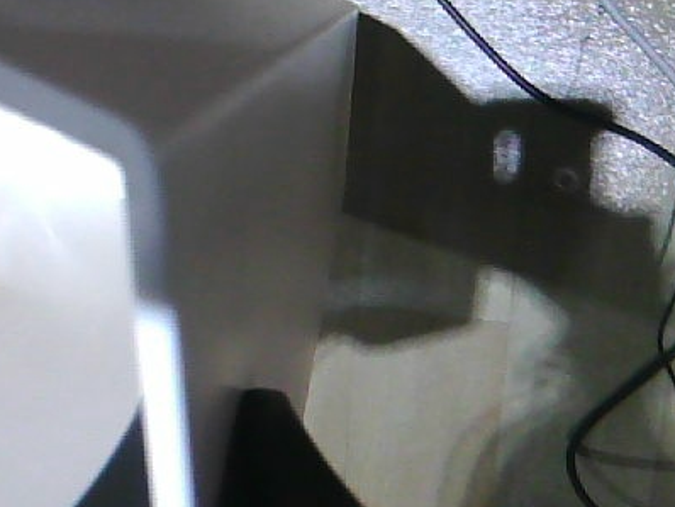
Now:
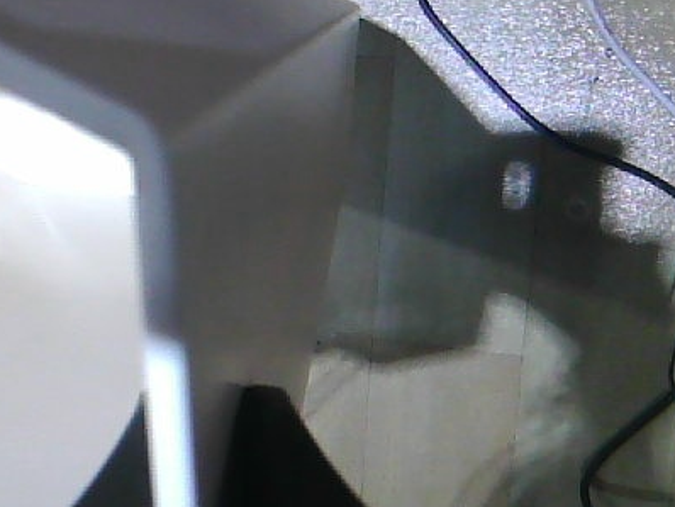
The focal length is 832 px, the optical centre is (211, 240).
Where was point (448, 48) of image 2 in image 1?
[435, 5]
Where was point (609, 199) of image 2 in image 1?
[600, 162]
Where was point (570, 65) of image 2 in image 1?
[561, 23]
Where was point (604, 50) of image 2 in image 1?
[596, 7]
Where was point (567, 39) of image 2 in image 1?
out of view
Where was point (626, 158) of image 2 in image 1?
[617, 120]
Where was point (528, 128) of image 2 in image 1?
[516, 90]
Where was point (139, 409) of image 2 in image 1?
moved
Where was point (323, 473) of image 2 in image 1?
on the gripper
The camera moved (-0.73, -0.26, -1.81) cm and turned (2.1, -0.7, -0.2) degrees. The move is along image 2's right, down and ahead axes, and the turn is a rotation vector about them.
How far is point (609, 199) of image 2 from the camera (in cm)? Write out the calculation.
Match in image 1: (600, 162)
Lens distortion: small
Without the rotation = (600, 162) rotated by (-2.1, 0.7, 0.2) degrees = (612, 194)
Shift in y = 194 − 199 = -5 px, too small to triangulate
Estimated depth ≈ 65.2 cm
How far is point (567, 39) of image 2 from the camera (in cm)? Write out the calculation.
Match in image 1: out of view, so can't triangulate
Estimated depth ≈ 63.4 cm
